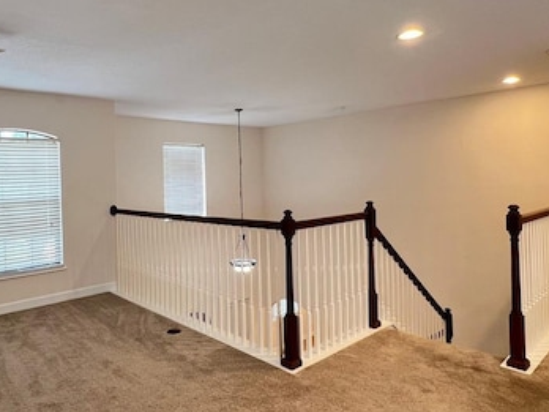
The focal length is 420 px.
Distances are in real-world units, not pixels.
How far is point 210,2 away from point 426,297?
409 centimetres

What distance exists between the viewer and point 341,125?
709 centimetres

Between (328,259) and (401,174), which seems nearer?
(328,259)

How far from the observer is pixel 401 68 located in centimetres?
413

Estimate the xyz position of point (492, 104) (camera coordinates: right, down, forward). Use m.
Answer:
(2.73, -1.30, 5.55)

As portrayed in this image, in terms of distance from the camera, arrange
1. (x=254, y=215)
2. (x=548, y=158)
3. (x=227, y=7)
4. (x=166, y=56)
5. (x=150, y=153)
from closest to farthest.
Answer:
(x=227, y=7) < (x=166, y=56) < (x=548, y=158) < (x=150, y=153) < (x=254, y=215)

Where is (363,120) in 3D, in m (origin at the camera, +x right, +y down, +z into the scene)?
(1.39, -1.38, 6.81)

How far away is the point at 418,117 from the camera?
20.4ft

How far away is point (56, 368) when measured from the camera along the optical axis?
3.07 metres

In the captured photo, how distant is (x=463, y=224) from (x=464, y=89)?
5.93 ft

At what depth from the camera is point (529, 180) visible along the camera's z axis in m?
5.39

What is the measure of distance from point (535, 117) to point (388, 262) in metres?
2.71

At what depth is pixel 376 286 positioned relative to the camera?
3971mm

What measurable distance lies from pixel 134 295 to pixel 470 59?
13.9 ft

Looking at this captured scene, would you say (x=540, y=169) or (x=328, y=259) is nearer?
(x=328, y=259)

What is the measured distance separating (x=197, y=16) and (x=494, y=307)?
516 cm

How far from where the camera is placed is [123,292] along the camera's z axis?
4986 millimetres

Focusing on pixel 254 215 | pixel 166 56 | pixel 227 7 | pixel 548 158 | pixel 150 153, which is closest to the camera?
pixel 227 7

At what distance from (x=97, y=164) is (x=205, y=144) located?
8.37ft

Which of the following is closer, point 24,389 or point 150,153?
point 24,389

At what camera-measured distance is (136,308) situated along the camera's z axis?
14.8 ft

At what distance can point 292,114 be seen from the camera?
675 cm

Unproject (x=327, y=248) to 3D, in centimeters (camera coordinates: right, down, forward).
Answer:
(42, 35, 361)
